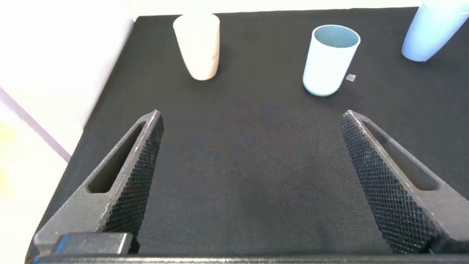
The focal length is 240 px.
Q: Which way could the beige cup located at (193,39) slide in the image and risk hitting the light blue cup located at (442,15), left or right?
A: Right
Q: For the light blue cup located at (442,15) to come late in a sideways sweep across the picture, which side should the sweep start on, right or left?
A: Left
